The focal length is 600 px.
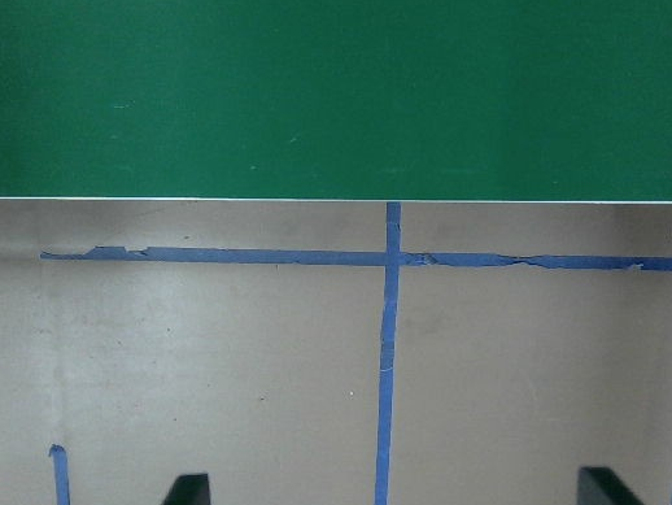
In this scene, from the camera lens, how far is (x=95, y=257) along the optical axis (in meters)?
0.43

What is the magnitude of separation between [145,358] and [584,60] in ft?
1.15

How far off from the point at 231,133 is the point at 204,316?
15.0 centimetres

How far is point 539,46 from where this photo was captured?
1.115 ft

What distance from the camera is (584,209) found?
42.6cm

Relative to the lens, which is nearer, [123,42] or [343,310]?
[123,42]

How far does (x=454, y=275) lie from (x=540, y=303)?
0.07m

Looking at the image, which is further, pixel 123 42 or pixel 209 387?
pixel 209 387

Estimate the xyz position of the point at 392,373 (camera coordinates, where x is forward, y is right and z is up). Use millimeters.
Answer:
(446, 42, -90)

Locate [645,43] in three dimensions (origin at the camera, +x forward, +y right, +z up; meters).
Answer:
(0.339, 0.175, 0.118)

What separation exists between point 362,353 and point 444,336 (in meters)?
0.06

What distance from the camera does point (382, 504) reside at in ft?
1.53

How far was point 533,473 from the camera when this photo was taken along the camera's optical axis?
1.516 ft

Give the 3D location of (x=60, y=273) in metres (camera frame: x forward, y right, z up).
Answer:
(0.430, -0.195, -0.015)

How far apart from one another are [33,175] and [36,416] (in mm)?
200

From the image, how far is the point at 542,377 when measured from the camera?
448 millimetres

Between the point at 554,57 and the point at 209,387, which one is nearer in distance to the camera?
the point at 554,57

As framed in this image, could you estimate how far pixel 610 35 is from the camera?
33.9cm

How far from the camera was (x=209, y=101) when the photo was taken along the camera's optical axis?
13.53 inches

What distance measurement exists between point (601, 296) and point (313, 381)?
22.0 centimetres

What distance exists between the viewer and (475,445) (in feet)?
1.50
